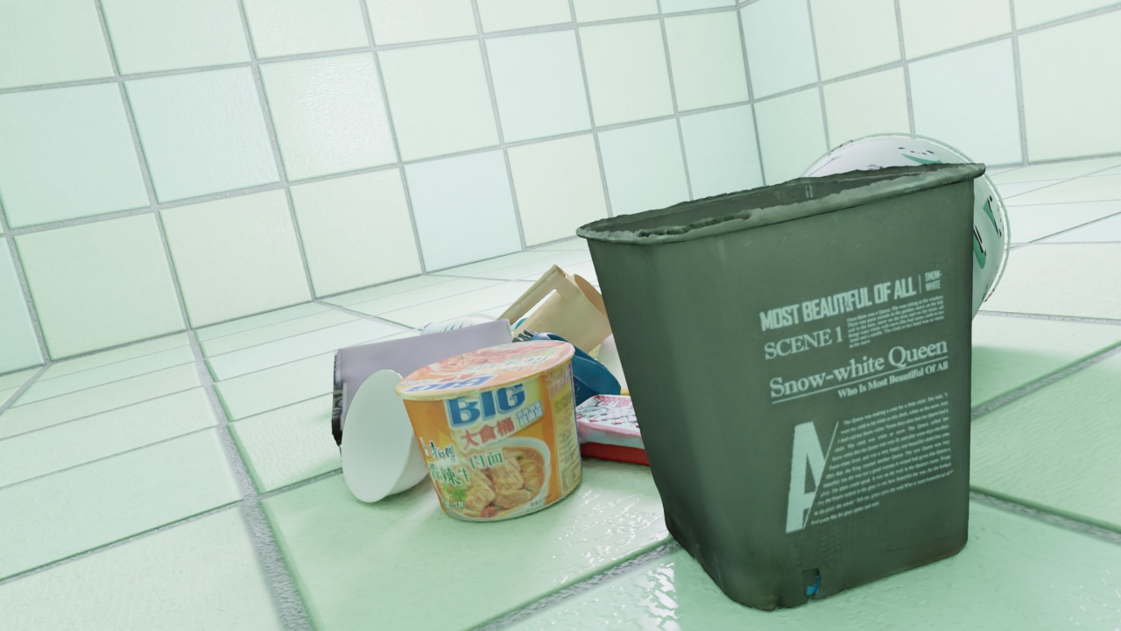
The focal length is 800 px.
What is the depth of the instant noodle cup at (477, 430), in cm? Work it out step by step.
Endpoints: (396, 393), (573, 393)
Actual span ≈ 14.6 cm
Apparent span = 573 - 396 = 177 px
Depth = focal length * actual span / apparent span = 800 * 14.6 / 177 = 66.0 cm
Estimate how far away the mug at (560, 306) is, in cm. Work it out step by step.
Endpoints: (530, 286), (598, 353)
Actual span ≈ 11.3 cm
Apparent span = sqrt((598 - 530)^2 + (353 - 286)^2) = 95 px
Depth = focal length * actual span / apparent span = 800 * 11.3 / 95 = 95.2 cm
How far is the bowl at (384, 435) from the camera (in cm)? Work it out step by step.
Endpoints: (369, 376), (400, 492)
Actual span ≈ 11.1 cm
Apparent span = sqrt((400 - 369)^2 + (492 - 376)^2) = 120 px
Depth = focal length * actual span / apparent span = 800 * 11.1 / 120 = 74.0 cm
